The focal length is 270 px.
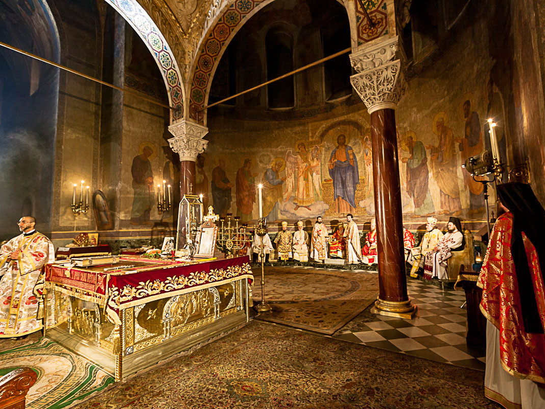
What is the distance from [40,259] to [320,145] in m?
10.2

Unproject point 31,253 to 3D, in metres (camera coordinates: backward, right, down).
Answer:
(-4.42, -3.77, 0.77)

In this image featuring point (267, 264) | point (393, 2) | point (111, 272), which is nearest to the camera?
point (111, 272)

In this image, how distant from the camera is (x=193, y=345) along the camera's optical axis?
11.6 feet

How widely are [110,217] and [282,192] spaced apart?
6.79 metres

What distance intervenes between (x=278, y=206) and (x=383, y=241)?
8032 millimetres

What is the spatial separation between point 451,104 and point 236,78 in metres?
9.72

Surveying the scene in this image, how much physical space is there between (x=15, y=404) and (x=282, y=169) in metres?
11.8

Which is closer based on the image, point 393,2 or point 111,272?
point 111,272

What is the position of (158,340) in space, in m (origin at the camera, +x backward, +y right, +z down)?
(-3.28, -1.34, 1.61)

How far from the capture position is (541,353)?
6.24 feet

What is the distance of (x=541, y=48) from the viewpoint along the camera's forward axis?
343 centimetres

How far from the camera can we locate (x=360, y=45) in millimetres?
5097

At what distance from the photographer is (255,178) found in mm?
12902

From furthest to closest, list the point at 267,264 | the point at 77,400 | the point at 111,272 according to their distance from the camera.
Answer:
the point at 267,264
the point at 111,272
the point at 77,400

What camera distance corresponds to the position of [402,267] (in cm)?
463

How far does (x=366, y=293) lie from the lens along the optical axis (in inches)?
249

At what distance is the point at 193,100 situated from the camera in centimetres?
864

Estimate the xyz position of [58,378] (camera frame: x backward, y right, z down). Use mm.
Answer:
(-2913, -2218, 1802)

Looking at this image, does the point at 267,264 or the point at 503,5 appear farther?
the point at 267,264

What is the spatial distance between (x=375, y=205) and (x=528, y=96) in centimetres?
269

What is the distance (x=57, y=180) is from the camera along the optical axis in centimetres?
891

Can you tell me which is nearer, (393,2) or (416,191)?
(393,2)
